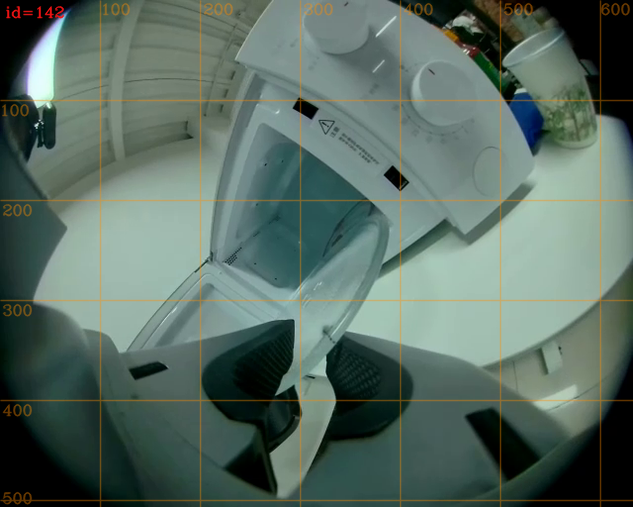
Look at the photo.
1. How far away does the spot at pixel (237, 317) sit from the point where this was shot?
0.270 meters
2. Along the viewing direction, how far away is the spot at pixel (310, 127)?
0.113 meters
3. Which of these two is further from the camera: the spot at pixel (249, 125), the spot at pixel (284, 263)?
The spot at pixel (284, 263)
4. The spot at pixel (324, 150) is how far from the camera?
0.123 meters
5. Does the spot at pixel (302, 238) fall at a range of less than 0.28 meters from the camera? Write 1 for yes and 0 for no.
0
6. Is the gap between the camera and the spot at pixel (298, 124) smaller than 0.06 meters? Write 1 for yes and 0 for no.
0
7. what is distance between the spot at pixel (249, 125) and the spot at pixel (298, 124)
0.060 meters
